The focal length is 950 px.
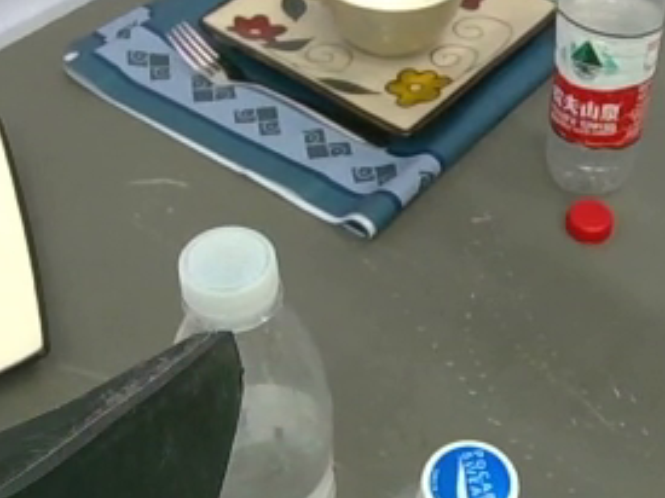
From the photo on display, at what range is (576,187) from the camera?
632mm

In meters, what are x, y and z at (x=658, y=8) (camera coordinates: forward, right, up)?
(0.528, 0.190, 0.141)

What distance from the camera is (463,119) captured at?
2.242ft

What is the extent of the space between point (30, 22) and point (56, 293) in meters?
0.30

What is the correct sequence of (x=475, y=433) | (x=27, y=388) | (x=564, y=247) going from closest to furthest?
(x=475, y=433) → (x=27, y=388) → (x=564, y=247)

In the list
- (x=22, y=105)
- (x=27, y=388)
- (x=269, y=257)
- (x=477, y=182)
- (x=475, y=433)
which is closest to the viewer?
(x=269, y=257)

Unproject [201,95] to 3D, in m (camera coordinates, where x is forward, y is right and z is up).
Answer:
(0.724, -0.094, 0.114)

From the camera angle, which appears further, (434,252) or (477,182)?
(477,182)

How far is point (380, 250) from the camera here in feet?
2.03

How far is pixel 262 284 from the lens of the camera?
319 millimetres

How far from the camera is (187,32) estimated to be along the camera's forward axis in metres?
0.77

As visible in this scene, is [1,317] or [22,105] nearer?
[1,317]

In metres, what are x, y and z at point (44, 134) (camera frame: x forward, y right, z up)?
(0.707, -0.198, 0.081)

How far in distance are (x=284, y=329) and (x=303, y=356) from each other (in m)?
0.02

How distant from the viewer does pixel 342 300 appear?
1.950ft

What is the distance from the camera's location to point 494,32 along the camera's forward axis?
74.4 cm

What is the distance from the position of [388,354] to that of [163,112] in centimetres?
26.9

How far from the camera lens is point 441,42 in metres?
0.74

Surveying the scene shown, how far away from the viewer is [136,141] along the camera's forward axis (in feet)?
2.29

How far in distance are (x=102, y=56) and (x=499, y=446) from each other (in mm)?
434

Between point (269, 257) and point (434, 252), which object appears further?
point (434, 252)

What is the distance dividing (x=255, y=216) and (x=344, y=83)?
13.2cm

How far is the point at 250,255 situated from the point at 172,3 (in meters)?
0.53
